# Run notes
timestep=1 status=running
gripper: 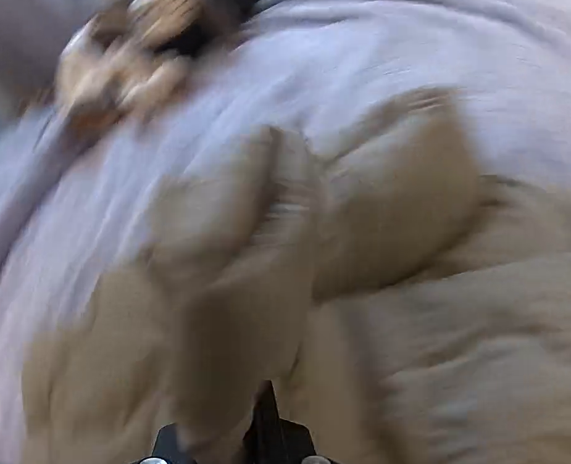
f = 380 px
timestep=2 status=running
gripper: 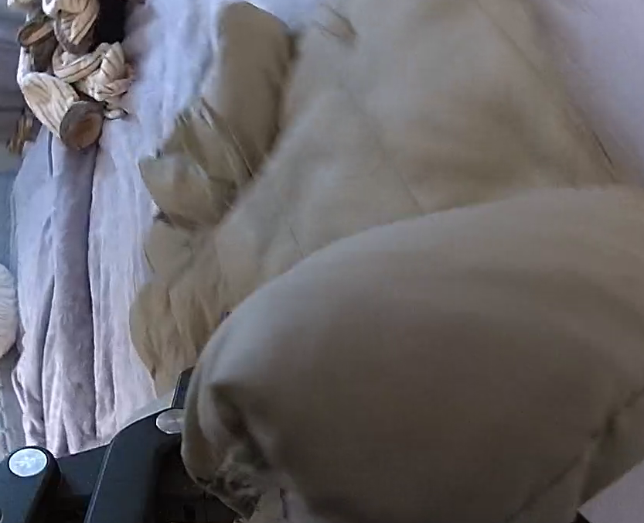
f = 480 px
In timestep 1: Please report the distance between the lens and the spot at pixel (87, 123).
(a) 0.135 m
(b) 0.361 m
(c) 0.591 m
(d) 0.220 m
c
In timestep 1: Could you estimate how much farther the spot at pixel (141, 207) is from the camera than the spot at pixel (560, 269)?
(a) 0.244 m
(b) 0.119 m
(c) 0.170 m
a
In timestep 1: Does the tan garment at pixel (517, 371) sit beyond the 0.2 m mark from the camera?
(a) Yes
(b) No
b
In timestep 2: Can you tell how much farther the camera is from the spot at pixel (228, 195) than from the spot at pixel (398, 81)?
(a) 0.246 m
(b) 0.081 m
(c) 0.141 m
c
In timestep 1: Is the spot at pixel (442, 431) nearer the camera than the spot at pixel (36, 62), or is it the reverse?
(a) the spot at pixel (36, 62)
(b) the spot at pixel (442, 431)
b
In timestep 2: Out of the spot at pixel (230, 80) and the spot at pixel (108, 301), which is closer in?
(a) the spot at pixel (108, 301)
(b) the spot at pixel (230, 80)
b
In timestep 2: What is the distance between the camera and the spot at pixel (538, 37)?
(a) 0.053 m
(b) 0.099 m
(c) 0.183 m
c
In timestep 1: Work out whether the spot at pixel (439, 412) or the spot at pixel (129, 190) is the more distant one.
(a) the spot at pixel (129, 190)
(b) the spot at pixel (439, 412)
a
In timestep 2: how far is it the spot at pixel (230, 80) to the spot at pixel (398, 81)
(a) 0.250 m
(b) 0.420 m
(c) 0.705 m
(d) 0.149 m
d
